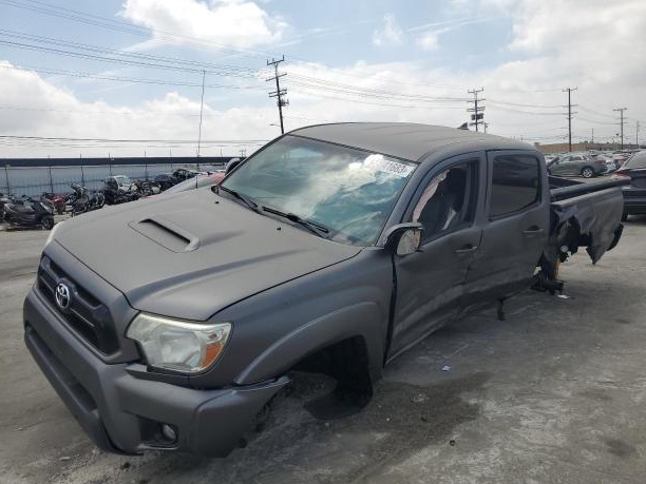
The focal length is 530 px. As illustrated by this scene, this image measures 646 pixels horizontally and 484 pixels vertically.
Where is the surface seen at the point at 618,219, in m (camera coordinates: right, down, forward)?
(3.34, -0.25, 6.00)

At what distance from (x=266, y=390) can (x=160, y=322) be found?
54 cm

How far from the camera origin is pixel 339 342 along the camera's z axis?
2686 mm

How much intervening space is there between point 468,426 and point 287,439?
3.48ft

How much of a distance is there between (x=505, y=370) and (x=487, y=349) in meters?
0.44

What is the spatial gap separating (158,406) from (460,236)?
7.41 ft

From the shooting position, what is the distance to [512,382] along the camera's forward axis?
374 centimetres

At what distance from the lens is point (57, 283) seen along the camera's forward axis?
2695mm

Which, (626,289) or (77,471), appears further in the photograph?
(626,289)

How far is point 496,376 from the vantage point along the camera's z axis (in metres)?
3.84

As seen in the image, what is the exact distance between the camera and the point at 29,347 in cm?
295

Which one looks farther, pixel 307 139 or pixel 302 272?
pixel 307 139

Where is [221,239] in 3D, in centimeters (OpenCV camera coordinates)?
(-54, -1, 281)

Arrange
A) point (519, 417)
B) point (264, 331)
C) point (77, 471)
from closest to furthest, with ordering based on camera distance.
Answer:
point (264, 331)
point (77, 471)
point (519, 417)

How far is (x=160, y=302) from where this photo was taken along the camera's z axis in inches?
88.3

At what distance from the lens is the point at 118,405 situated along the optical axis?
2.21 meters

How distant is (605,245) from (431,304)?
344 centimetres

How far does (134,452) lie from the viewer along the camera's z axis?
2.28 meters

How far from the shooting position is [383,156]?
139 inches

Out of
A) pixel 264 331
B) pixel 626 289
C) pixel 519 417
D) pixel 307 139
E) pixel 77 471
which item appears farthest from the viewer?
pixel 626 289

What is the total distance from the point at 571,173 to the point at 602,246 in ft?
107

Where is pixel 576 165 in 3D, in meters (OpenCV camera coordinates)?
(16.75, -5.09, 34.95)

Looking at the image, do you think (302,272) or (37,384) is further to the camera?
(37,384)
